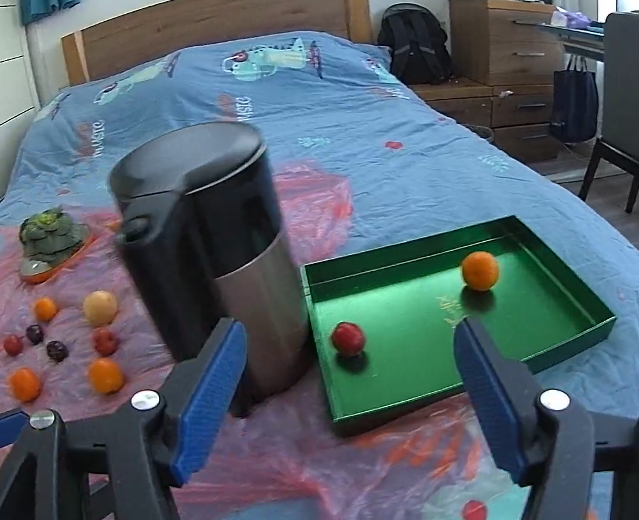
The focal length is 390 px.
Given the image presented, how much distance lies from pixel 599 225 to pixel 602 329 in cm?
26.6

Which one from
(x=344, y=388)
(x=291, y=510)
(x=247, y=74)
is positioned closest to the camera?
(x=291, y=510)

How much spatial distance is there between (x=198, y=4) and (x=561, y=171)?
1975 mm

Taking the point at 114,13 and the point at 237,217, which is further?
the point at 114,13

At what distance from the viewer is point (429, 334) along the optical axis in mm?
388

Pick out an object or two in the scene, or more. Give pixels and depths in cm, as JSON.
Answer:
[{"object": "red apple", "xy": [349, 339], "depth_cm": 37.1}, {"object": "yellow apple", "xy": [100, 307], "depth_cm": 45.5}, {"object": "green tray", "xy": [580, 341], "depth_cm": 30.6}]

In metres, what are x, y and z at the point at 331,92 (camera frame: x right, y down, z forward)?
(0.036, -0.576, 1.243)

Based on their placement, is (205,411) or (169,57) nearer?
(205,411)

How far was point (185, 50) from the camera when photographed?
128.3 centimetres

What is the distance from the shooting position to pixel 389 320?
16.33 inches

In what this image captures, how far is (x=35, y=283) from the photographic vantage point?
0.55 meters

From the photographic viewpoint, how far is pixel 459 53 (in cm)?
166.2

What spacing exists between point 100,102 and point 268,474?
1396 mm

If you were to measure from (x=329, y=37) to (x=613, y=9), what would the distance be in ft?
4.89

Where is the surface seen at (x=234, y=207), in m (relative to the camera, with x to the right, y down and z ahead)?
(-0.058, -0.035, 0.257)

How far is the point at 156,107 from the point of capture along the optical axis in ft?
3.68

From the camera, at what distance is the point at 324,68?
128.7 centimetres

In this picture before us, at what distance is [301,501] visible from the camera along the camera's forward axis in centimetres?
26.3
